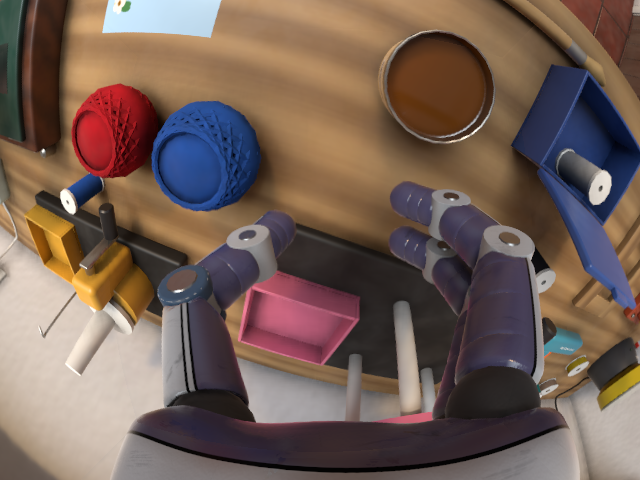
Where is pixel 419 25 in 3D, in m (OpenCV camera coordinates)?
(0.069, -0.149, 0.136)

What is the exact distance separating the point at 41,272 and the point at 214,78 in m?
0.576

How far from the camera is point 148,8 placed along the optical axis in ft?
0.435

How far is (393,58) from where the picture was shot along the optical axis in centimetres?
13.2

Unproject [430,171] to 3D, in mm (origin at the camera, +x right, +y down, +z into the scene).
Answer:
(89, -55, 201)

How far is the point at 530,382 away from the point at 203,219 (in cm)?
27.5

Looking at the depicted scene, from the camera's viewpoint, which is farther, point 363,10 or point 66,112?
point 66,112

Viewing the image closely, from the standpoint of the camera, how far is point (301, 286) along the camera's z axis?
0.259 m

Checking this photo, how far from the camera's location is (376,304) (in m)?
0.278

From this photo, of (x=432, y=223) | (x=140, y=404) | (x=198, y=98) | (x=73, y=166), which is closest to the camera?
(x=432, y=223)

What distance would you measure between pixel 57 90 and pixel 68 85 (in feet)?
0.065

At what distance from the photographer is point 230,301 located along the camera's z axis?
93mm

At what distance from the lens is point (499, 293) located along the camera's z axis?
0.166ft

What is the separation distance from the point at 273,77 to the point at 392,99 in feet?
0.291

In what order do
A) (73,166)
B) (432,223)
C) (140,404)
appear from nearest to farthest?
1. (432,223)
2. (73,166)
3. (140,404)

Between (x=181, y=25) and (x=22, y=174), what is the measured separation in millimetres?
409

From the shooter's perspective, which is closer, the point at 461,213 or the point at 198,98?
the point at 461,213

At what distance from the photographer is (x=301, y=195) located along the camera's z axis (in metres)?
0.228

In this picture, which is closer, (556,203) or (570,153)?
(556,203)

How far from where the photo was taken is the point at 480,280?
0.060 metres

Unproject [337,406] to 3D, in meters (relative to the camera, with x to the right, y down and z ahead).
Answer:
(0.031, 0.290, 0.409)

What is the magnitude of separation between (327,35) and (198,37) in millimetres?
101

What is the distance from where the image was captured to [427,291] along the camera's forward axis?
0.260 m
